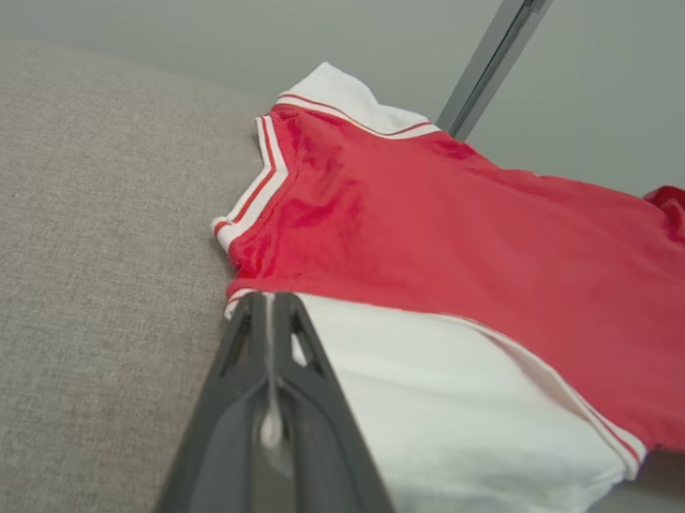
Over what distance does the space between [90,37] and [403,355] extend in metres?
0.70

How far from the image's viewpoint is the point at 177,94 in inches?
14.14

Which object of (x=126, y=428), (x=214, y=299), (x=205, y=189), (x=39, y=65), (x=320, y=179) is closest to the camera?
(x=126, y=428)

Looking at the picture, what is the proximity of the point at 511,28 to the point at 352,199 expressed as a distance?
22.34 inches

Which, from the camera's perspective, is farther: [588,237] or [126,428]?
[588,237]

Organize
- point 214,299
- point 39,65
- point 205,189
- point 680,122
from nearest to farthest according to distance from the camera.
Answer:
point 214,299, point 205,189, point 39,65, point 680,122

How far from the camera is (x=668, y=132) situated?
83.2cm

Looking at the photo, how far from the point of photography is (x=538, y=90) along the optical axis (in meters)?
0.77

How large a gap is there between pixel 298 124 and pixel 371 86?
1.385ft

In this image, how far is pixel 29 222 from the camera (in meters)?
0.20

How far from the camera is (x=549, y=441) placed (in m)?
0.15

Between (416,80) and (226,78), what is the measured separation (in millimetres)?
290

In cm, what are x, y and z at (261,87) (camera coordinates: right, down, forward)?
(-12.4, -26.0, 70.3)

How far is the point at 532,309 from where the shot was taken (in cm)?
26.1

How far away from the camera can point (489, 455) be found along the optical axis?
0.444 ft

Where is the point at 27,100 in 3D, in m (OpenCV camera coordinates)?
(-0.210, -0.105, 0.283)

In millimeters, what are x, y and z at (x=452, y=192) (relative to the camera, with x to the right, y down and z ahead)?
(74, -43, 327)

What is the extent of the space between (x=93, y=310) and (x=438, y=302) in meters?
0.16

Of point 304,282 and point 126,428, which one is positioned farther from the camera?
point 304,282

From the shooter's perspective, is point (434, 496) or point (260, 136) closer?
point (434, 496)

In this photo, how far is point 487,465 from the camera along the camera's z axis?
135 millimetres

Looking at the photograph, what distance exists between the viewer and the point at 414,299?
22.5cm

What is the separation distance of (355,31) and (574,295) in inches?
20.67
